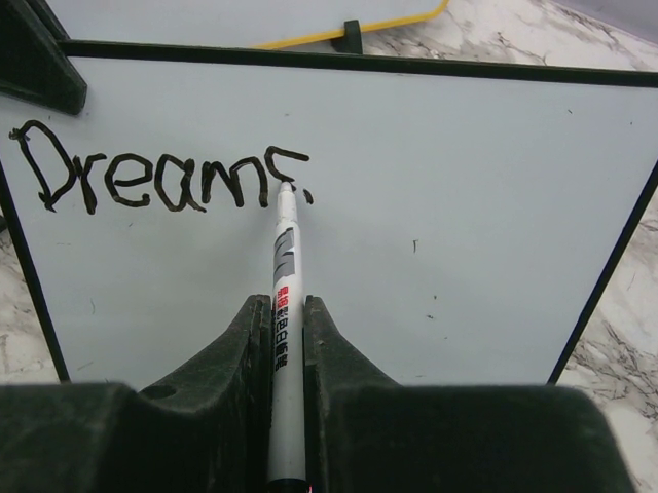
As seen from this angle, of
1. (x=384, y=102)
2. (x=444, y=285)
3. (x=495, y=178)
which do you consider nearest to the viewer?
(x=384, y=102)

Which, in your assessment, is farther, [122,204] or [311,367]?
[122,204]

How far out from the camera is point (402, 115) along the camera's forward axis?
0.18 metres

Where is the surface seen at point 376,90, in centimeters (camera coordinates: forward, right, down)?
(17.5, 1.8, -6.1)

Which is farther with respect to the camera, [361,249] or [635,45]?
[635,45]

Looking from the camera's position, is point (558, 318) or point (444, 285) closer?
point (444, 285)

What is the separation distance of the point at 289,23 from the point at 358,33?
0.06 metres

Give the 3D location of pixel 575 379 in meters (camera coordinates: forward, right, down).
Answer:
(0.343, 0.186, 0.101)

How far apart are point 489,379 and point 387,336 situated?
0.249 ft

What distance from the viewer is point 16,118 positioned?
0.17 m

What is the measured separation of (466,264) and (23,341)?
0.29 m

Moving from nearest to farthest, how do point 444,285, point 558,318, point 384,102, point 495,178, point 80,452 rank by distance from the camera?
point 80,452, point 384,102, point 495,178, point 444,285, point 558,318

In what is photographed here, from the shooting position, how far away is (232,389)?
0.07 metres

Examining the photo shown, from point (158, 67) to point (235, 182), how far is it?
2.09 inches

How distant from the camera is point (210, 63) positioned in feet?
0.54

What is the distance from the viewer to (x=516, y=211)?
0.687 feet

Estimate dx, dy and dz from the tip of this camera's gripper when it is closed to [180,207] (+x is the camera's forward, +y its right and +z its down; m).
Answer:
(0.045, -0.053, -0.037)

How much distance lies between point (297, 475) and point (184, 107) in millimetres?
140

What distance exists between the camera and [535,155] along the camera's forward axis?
19.7 cm

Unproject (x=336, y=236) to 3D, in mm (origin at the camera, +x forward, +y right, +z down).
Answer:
(208, 3, -5)

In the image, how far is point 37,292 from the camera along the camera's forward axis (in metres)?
0.21

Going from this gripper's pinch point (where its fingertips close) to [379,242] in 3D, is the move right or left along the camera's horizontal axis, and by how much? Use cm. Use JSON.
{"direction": "right", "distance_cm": 3.7}

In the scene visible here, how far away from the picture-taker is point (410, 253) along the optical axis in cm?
21.6

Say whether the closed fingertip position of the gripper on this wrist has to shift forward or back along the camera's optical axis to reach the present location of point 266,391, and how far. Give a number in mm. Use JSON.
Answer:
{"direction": "back", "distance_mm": 40}

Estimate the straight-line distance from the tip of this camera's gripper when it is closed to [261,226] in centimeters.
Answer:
6.3

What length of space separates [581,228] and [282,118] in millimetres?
153

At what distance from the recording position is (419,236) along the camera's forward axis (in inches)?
8.33
